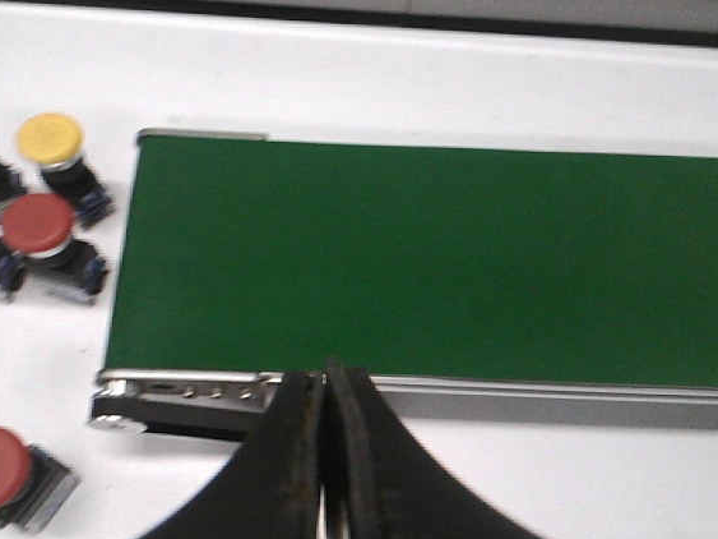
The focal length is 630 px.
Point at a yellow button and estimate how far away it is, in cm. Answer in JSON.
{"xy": [49, 137], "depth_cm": 36.9}
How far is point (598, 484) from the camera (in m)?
0.368
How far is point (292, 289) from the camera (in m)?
0.338
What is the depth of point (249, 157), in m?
0.377
